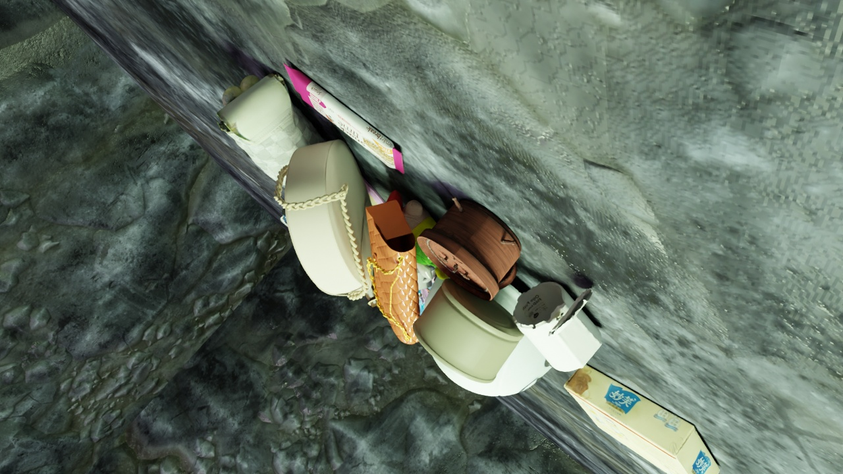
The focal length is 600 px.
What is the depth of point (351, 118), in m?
0.779
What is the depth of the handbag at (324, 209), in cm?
88.8
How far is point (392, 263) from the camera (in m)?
0.793
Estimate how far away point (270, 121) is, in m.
0.876
